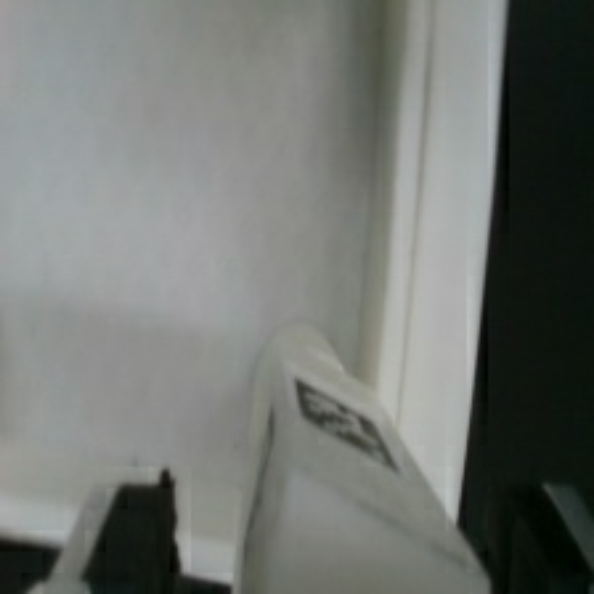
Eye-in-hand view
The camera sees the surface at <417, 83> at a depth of 11.8cm.
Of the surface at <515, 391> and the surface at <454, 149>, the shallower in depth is the surface at <454, 149>.
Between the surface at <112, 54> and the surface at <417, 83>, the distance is 9.4cm.
